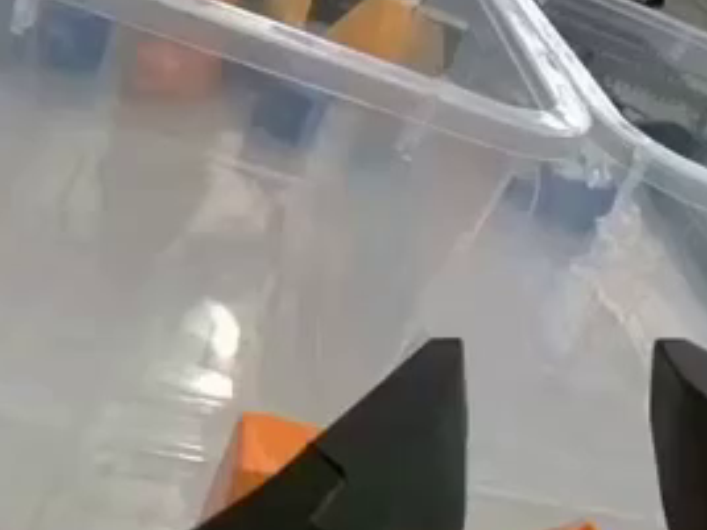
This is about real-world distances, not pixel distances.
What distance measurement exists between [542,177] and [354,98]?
0.186 feet

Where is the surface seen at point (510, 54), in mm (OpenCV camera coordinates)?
(54, -72, 284)

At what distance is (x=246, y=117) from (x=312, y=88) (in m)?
0.019

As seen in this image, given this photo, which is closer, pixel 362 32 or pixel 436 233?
pixel 436 233

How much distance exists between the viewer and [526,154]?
0.703 feet

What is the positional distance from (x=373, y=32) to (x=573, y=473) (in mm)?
245

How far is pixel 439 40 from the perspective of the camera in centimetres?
38.6

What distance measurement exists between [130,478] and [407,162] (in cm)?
12.3

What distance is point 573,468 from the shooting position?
0.330 meters

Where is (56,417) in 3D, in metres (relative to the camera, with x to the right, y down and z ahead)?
(-0.087, 0.045, 0.270)

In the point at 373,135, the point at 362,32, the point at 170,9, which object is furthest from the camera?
the point at 362,32

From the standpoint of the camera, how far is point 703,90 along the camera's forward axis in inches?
18.30

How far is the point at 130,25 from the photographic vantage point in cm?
20.0

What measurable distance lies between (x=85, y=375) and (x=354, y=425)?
223 millimetres

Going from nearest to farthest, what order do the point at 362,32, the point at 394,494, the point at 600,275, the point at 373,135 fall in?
the point at 394,494, the point at 373,135, the point at 600,275, the point at 362,32

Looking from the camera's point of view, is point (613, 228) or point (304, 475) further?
point (613, 228)

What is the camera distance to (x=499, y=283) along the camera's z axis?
0.258 metres

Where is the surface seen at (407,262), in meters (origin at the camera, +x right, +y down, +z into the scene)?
(0.017, -0.001, 0.254)

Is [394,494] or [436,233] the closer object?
[394,494]

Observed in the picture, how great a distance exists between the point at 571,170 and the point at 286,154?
76 millimetres

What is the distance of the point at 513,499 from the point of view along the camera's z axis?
304 millimetres

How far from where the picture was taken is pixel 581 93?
0.804ft

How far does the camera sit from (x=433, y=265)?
9.98 inches
